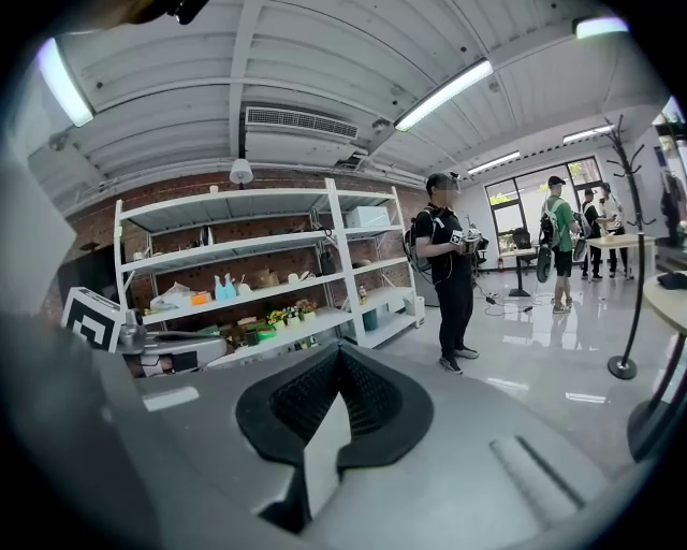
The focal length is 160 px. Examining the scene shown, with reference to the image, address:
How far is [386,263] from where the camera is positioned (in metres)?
1.778

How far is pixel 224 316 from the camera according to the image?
1465mm

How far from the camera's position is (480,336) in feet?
4.574

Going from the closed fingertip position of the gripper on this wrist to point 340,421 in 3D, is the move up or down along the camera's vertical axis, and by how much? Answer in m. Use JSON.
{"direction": "down", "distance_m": 0.983}

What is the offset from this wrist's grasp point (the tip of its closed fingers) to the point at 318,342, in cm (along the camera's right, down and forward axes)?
(-28.8, 79.2, 175.0)

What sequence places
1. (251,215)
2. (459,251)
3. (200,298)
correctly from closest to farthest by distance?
(459,251), (200,298), (251,215)

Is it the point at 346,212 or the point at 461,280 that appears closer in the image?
the point at 461,280

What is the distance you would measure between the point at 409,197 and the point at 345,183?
163.1 centimetres

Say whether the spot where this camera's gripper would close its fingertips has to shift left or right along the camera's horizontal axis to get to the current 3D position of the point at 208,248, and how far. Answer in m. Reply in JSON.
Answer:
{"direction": "left", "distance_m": 0.931}

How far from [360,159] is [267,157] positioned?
49.39 inches

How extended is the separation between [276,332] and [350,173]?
7.758 feet

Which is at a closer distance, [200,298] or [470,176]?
[200,298]

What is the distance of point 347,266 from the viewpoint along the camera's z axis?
1.492 metres

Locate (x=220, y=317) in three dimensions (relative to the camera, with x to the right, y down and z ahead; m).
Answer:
(-1.283, 0.477, 1.441)

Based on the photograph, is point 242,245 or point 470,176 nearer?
point 242,245

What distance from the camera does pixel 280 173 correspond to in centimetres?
184.3

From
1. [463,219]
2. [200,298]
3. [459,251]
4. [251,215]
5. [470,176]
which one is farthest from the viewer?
[463,219]

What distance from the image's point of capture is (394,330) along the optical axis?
180.9cm

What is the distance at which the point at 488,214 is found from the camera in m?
3.464

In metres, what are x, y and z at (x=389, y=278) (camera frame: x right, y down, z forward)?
(0.775, 0.112, 2.655)

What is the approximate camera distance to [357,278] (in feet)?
7.626

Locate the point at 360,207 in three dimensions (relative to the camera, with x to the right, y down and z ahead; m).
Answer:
(0.187, -0.692, 1.678)

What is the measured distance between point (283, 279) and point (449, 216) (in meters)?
1.729

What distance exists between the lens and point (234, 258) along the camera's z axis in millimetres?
1529

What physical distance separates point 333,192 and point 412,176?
207.3 centimetres

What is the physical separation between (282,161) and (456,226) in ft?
6.574

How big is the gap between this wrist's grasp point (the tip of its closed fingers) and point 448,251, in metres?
1.184
